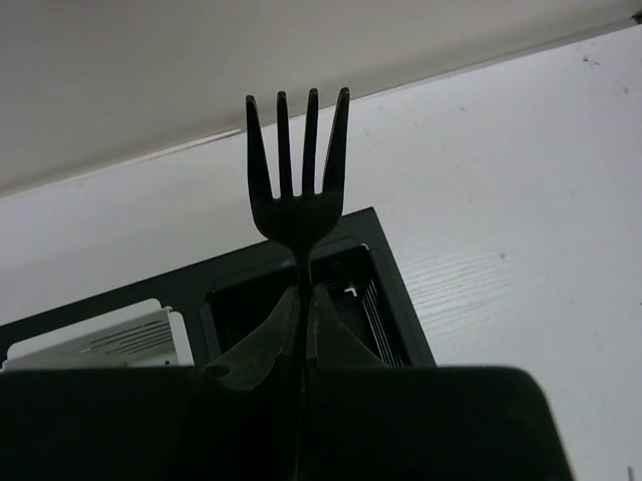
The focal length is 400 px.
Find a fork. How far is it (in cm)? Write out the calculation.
Pixel: (293, 220)
Endpoints: (250, 200), (342, 200)
Span in pixels = 342 - 250 = 92 px
Real span: about 2.9 cm
Depth = focal length * real span / span in pixels = 400 * 2.9 / 92 = 12.6 cm
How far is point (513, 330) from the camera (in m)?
0.294
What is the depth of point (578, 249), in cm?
31.1
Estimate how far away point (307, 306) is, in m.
0.122
